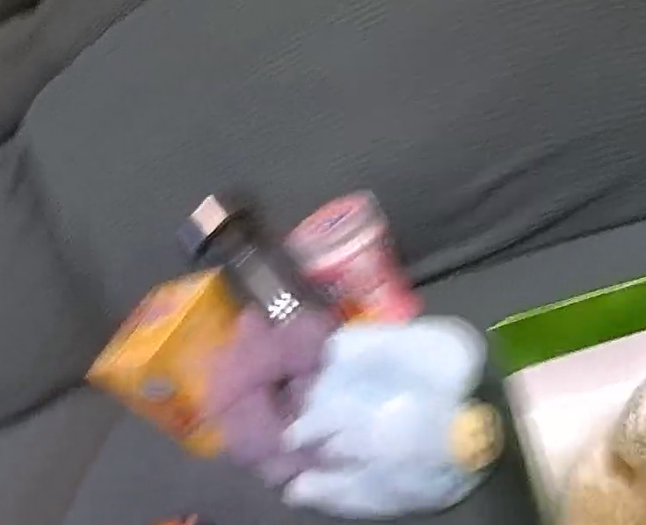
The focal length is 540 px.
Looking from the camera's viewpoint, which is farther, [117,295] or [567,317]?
[117,295]

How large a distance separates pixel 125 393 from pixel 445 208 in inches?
11.25

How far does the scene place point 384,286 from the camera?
1.352 feet

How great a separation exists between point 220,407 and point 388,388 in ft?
0.517

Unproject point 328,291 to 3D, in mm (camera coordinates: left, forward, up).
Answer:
(-4, 409, -22)

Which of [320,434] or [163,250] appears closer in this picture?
[320,434]

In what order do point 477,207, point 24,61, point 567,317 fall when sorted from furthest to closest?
1. point 24,61
2. point 477,207
3. point 567,317

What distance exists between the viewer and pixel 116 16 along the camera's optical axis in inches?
21.79

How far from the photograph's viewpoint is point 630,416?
7.65 inches

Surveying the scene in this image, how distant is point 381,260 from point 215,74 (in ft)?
0.718

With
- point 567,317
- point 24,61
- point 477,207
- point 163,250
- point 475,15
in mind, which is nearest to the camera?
point 567,317

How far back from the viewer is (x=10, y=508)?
48.7 centimetres

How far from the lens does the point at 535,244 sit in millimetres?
426

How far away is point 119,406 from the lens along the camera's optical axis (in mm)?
563

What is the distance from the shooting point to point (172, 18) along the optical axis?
46.2 centimetres

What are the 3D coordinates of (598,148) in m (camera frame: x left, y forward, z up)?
(-0.210, 0.383, 0.101)

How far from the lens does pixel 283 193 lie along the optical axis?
45.0 centimetres

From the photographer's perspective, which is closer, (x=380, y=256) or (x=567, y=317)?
(x=567, y=317)

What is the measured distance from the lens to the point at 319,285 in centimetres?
41.0

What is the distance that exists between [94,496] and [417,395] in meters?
0.359

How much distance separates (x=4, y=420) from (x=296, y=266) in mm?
512

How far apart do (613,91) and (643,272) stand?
0.143 meters

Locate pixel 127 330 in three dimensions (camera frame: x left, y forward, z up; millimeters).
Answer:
(157, 415, -48)
